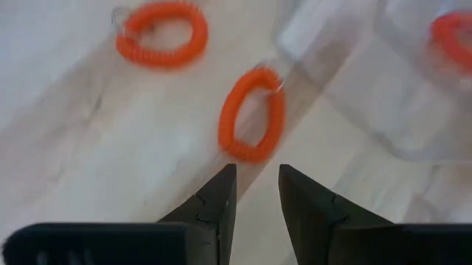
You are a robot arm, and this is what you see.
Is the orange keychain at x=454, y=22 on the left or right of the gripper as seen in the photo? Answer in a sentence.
To grasp the orange keychain at x=454, y=22, the jaws have to slide right.
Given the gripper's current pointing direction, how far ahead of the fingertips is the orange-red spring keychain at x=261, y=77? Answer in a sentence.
Counting only the direction the gripper points, the orange-red spring keychain at x=261, y=77 is ahead of the jaw tips by 0.065 metres.
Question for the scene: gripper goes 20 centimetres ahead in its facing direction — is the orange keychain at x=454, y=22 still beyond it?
no
